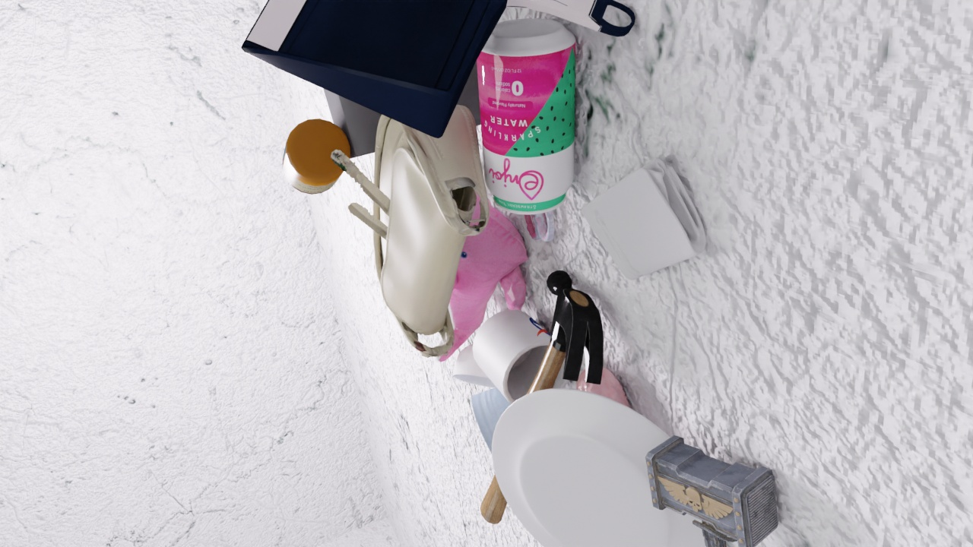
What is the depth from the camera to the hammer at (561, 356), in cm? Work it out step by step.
Edges: (601, 318), (481, 512)
Physical size across the line of sight ≈ 25.1 cm
Size in pixels = √((601 − 481)² + (512 − 318)²) = 228 px
Focal length ≈ 700 px
Distance = focal length × physical size / size in pixels = 700 × 25.1 / 228 = 77.1 cm
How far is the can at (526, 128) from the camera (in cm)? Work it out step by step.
Edges: (529, 18), (528, 214)
Physical size across the line of sight ≈ 18.4 cm
Size in pixels = √((529 − 528)² + (214 − 18)²) = 196 px
Distance = focal length × physical size / size in pixels = 700 × 18.4 / 196 = 65.7 cm
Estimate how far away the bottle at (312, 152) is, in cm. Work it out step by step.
Edges: (316, 119), (316, 193)
Physical size across the line of sight ≈ 8.7 cm
Size in pixels = 193 − 119 = 74 px
Distance = focal length × physical size / size in pixels = 700 × 8.7 / 74 = 82.3 cm
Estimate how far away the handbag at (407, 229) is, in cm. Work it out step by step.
Edges: (378, 122), (451, 347)
Physical size across the line of sight ≈ 24.5 cm
Size in pixels = √((451 − 378)² + (347 − 122)²) = 237 px
Distance = focal length × physical size / size in pixels = 700 × 24.5 / 237 = 72.4 cm
